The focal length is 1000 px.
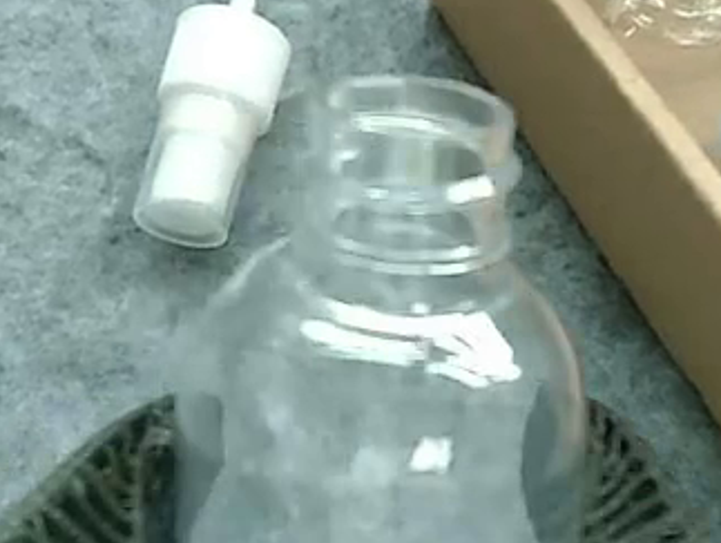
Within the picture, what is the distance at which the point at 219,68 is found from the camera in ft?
0.598

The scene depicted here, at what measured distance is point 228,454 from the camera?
104mm

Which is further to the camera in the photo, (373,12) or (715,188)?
(373,12)

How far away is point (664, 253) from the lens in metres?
0.170

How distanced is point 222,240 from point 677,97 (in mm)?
99

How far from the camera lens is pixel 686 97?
209 mm

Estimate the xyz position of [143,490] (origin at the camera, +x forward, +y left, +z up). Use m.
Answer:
(0.105, 0.022, -0.023)

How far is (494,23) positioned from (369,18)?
3.5 cm

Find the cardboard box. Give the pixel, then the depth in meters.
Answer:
[693,291], 0.167 meters

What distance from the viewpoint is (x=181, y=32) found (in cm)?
18.8

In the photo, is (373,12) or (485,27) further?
(373,12)

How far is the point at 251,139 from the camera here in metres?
0.188

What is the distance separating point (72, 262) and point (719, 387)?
118mm

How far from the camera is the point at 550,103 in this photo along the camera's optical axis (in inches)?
7.25

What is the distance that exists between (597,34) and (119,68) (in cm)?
9.8

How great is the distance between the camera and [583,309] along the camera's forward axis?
0.189 m

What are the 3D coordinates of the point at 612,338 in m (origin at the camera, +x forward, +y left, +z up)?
(0.187, -0.047, -0.012)

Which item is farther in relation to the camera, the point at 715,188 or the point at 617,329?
the point at 617,329
